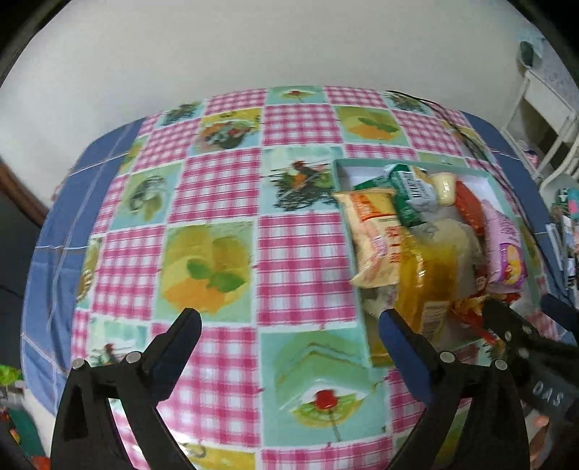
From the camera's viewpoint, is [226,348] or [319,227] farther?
[319,227]

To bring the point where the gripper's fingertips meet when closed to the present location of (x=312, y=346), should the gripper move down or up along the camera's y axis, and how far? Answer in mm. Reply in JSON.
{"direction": "down", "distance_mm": 56}

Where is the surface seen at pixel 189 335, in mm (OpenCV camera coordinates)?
(-46, 40, 90)

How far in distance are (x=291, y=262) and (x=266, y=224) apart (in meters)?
0.06

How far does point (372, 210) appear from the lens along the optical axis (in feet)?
0.60

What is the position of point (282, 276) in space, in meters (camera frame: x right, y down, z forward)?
(-0.006, 0.029, 0.224)

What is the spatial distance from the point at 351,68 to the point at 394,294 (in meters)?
0.46

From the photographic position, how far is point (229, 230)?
0.820 feet

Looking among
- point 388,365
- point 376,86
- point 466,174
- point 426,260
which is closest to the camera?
point 426,260

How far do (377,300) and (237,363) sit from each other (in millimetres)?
142

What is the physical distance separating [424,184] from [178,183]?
0.34 metres

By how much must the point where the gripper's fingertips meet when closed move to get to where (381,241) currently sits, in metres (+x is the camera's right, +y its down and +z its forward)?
(0.075, -0.040, 0.038)

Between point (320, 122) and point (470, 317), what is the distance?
0.35 metres

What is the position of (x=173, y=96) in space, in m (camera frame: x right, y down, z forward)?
(-0.272, -0.359, 0.382)

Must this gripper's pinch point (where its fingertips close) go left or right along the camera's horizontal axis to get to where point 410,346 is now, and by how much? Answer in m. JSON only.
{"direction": "right", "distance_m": 0.049}

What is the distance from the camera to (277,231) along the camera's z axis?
0.25m

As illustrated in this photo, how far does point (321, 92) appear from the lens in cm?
37.2

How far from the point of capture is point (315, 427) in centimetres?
15.3

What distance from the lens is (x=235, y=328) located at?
20.1cm

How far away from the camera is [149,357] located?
0.06 m

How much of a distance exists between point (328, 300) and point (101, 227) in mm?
358

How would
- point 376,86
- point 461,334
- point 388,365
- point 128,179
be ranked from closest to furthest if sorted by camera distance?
point 388,365 → point 461,334 → point 128,179 → point 376,86

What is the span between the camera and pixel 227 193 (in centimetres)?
27.4

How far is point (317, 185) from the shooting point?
0.27 m

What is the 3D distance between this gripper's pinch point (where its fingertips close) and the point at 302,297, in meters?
0.09

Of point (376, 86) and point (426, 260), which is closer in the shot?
point (426, 260)
